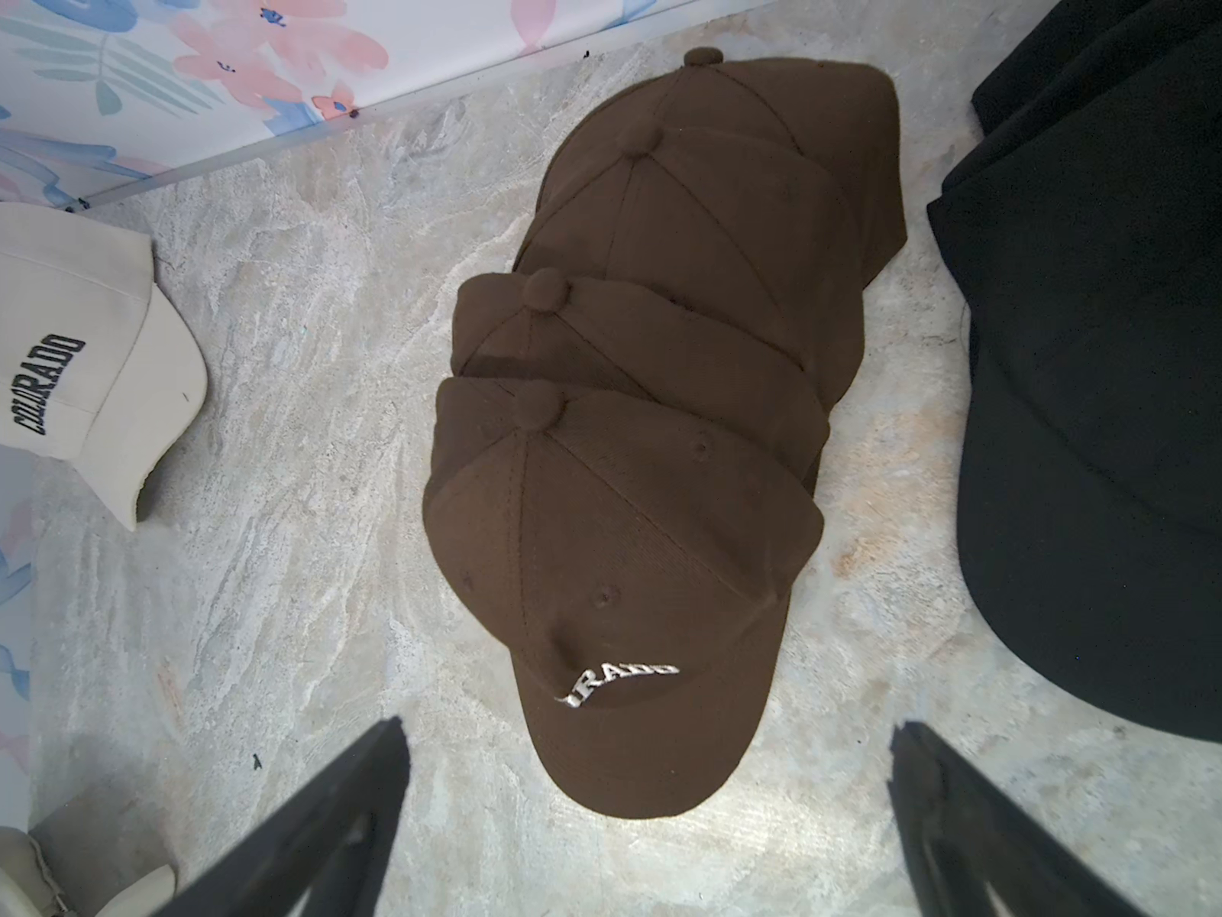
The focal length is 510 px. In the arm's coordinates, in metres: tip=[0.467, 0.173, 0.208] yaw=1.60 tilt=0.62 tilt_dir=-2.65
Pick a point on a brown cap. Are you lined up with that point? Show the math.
Brown cap: at (625, 536)
Where the gripper would land if it went straight down: (741, 627)
Offset right in the picture: about -0.030 m
Offset up in the picture: about 0.033 m
Picture right, in the arm's axes = (cos(yaw), sin(yaw)) = (cos(1.60), sin(1.60)) = (-0.029, 1.000)
Picture up, in the arm's axes = (-sin(yaw), cos(yaw)) = (-1.000, -0.029)
Move = offset right * picture right + offset up * picture up = -0.030 * (-0.029, 1.000) + 0.033 * (-1.000, -0.029) = (-0.032, -0.031) m
New position = tip + move = (0.467, 0.173) + (-0.032, -0.031) = (0.435, 0.142) m
Distance to move = sqrt((-0.032)^2 + (-0.031)^2) = 0.045 m
Lined up (within 0.02 m)? 0.045 >= 0.02, so no
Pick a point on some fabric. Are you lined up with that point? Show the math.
Fabric: at (1181, 224)
Where the gripper would land if it went straight down: (741, 627)
Offset right in the picture: about 0.146 m
Offset up in the picture: about 0.131 m
Picture right, in the arm's axes = (cos(yaw), sin(yaw)) = (cos(1.60), sin(1.60)) = (-0.029, 1.000)
Picture up, in the arm's axes = (-sin(yaw), cos(yaw)) = (-1.000, -0.029)
Move = offset right * picture right + offset up * picture up = 0.146 * (-0.029, 1.000) + 0.131 * (-1.000, -0.029) = (-0.135, 0.142) m
New position = tip + move = (0.467, 0.173) + (-0.135, 0.142) = (0.332, 0.315) m
Distance to move = sqrt((-0.135)^2 + 0.142^2) = 0.196 m
Lined up (within 0.02 m)? 0.196 >= 0.02, so no
